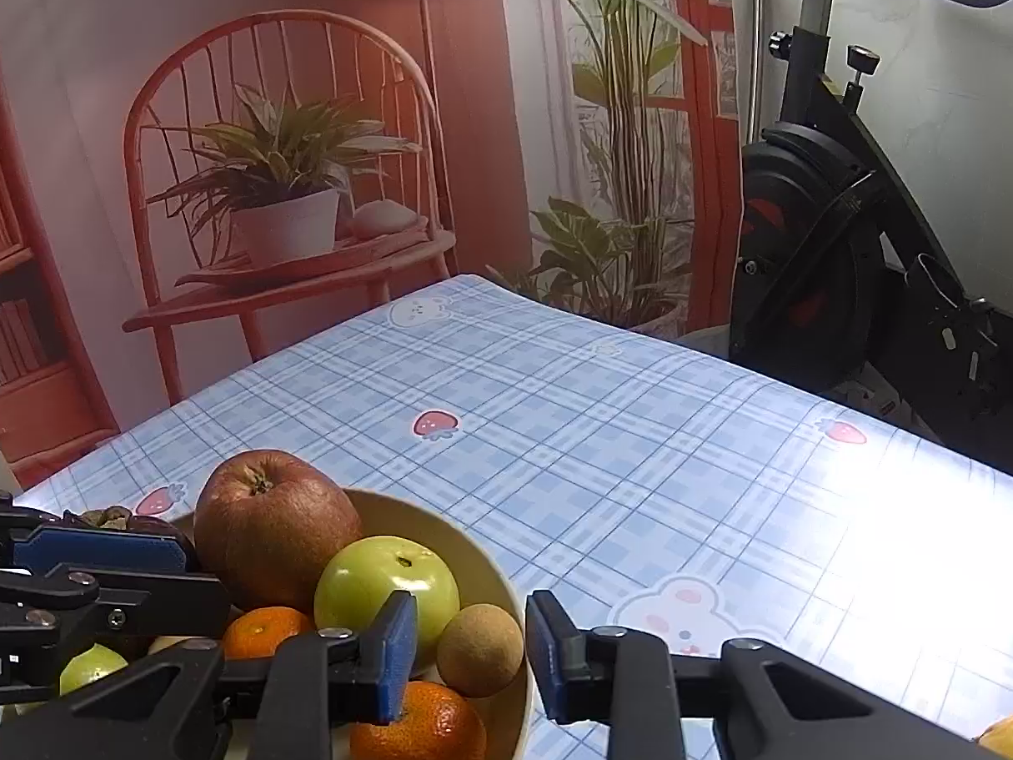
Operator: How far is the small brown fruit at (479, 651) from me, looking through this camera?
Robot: Maybe 6.7 inches.
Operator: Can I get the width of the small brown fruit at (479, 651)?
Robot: The small brown fruit at (479, 651): about 0.9 inches.
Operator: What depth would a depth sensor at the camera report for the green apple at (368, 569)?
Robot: About 7.3 inches.
